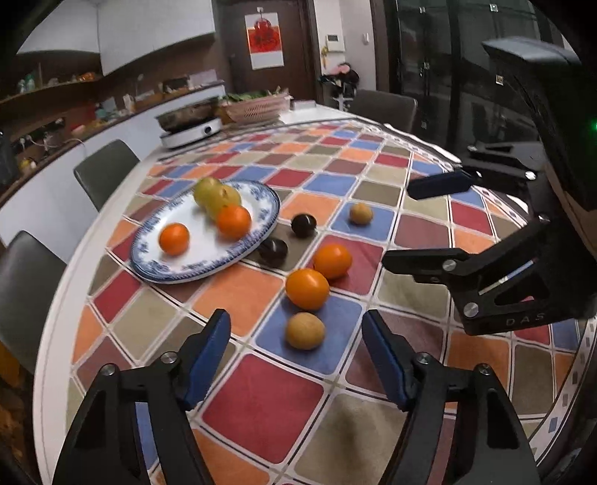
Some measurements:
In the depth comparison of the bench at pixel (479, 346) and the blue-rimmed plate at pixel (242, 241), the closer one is the bench.
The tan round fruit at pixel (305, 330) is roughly 2.9 centimeters across.
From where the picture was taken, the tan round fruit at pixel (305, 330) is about 15.3 centimeters away.
